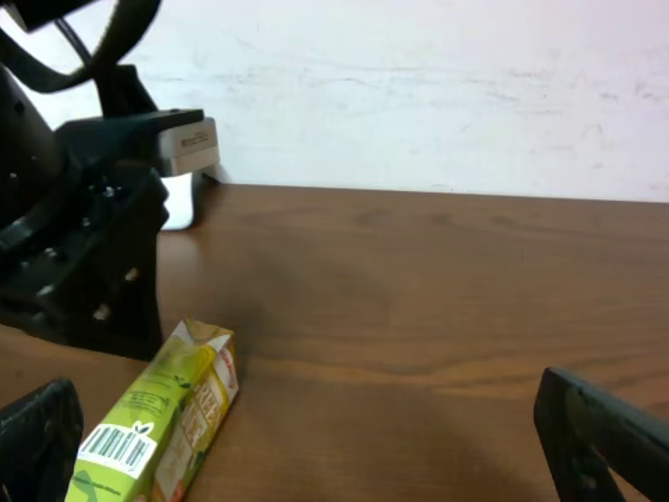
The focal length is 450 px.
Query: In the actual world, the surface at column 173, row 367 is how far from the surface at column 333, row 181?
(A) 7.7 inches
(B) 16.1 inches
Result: (B) 16.1 inches
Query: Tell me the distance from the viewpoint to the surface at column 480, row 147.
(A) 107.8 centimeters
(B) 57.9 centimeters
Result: (B) 57.9 centimeters
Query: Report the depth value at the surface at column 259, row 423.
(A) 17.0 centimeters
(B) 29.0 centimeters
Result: (B) 29.0 centimeters
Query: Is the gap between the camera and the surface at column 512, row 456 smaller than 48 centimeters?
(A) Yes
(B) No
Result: (A) Yes
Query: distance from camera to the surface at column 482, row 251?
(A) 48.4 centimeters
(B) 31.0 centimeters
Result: (A) 48.4 centimeters
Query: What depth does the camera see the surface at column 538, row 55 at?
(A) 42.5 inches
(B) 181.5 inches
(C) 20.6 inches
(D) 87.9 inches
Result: (C) 20.6 inches
